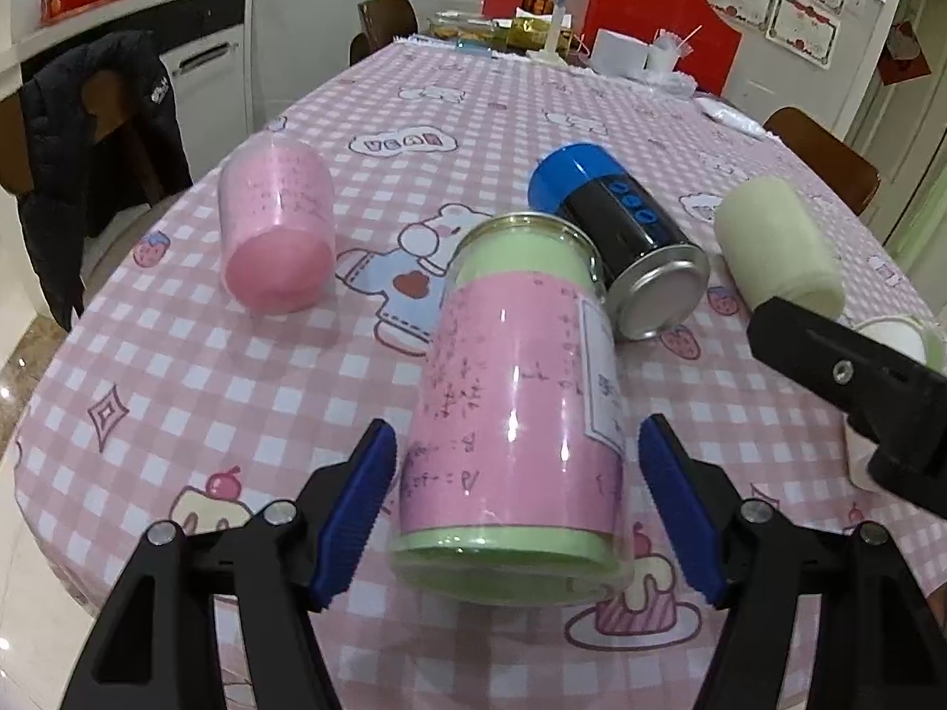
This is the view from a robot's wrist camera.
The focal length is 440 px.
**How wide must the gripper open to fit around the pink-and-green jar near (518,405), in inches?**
2.4in.

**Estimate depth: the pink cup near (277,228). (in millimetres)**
164mm.

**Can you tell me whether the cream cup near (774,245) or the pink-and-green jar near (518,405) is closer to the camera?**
The pink-and-green jar.

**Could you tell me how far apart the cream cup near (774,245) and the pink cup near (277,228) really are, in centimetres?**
27.4cm.

